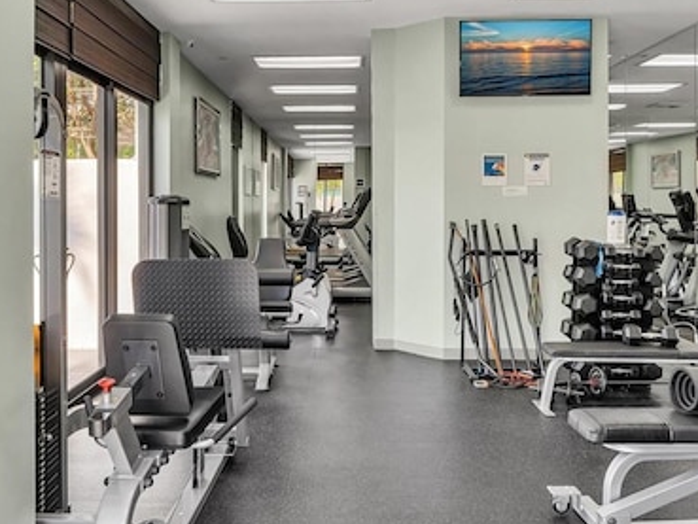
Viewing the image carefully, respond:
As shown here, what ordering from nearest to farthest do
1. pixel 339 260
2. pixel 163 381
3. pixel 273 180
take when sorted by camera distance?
pixel 163 381
pixel 339 260
pixel 273 180

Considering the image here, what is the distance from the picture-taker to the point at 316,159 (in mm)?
19954

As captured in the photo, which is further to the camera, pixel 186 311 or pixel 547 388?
pixel 547 388

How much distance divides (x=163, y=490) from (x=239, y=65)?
5302 millimetres

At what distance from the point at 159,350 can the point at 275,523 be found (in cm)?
102

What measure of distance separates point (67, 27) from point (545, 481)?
371cm

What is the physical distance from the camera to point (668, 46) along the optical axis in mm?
6132

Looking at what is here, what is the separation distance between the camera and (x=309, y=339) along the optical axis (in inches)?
269

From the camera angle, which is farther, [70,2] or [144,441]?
[70,2]

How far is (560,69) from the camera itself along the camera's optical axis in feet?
18.4

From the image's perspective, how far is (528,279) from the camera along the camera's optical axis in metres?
5.72

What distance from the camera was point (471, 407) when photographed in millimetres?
4413

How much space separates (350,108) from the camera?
10.7m

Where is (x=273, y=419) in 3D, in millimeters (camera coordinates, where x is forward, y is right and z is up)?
(4159, -461, -953)

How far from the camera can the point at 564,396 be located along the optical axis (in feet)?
15.0

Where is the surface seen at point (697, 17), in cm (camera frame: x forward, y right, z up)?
(549, 281, 197)

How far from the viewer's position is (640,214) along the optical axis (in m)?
6.85

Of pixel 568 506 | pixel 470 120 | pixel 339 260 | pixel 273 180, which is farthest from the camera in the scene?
pixel 273 180

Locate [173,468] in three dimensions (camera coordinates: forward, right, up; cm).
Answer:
(339, -87, -102)

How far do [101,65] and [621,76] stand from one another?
4.90 meters

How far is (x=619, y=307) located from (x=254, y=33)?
3.79 meters

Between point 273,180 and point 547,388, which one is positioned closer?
point 547,388

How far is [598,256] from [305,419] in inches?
87.4
